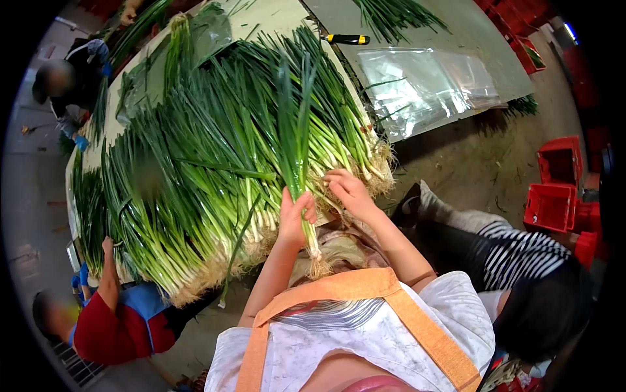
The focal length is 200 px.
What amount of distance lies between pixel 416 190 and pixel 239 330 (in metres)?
1.33

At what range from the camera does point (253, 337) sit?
9.34 inches

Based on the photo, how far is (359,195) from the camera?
400 mm

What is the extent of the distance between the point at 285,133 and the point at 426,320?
410mm

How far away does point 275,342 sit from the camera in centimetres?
21.4

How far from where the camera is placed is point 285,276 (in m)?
0.39

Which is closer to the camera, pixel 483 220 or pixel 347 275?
pixel 347 275

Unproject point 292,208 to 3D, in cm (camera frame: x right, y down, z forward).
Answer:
(-3.1, 2.7, 38.1)

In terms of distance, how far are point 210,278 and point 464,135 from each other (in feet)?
6.20

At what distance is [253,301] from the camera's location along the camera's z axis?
14.84 inches

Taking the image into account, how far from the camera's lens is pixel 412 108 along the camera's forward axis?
1.724 ft

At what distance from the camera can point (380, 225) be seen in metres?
0.39

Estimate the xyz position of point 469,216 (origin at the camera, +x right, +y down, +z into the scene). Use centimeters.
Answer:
(53.7, 7.4, 50.7)

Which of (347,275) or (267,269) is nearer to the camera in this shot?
(347,275)

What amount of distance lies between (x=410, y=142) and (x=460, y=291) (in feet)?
5.22

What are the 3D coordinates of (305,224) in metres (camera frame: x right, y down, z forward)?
(-0.006, 0.061, 0.403)

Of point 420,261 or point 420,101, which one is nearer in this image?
point 420,261

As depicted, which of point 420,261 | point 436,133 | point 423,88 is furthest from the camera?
point 436,133

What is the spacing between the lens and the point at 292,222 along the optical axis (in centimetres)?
37.4

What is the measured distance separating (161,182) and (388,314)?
2.207 ft

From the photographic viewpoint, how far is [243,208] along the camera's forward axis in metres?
0.51

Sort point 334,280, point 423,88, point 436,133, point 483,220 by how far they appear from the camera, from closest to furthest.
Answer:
point 334,280, point 483,220, point 423,88, point 436,133

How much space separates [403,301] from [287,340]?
0.549 feet
